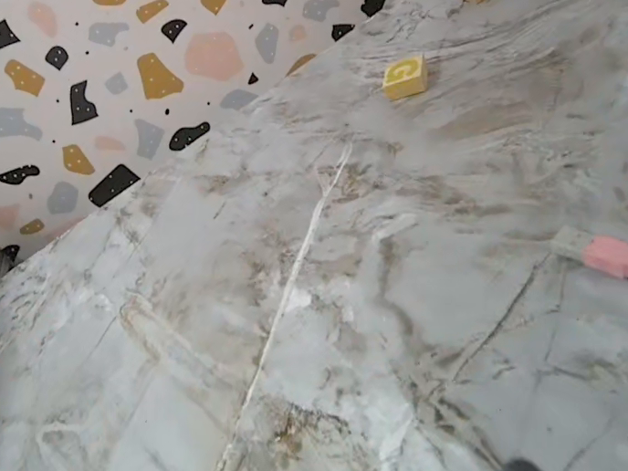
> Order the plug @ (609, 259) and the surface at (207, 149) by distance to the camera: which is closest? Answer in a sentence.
When the plug @ (609, 259) and the surface at (207, 149) are compared by distance to the camera, the closer is the plug @ (609, 259).
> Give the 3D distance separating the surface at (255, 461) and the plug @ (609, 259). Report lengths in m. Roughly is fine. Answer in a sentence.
In the real scene, the surface at (255, 461) and the plug @ (609, 259) are separated by 0.19 m, point to point.
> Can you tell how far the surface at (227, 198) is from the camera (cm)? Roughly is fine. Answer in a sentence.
Measured from the camera, the surface at (227, 198) is 50 cm away.
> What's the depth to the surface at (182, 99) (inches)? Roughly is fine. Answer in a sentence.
The camera sees the surface at (182, 99) at a depth of 25 in.
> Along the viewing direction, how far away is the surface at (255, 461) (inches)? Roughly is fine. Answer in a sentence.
From the viewpoint of this photo, the surface at (255, 461) is 13 in away.
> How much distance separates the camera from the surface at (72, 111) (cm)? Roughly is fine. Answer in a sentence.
The range from the camera to the surface at (72, 111) is 61 cm.
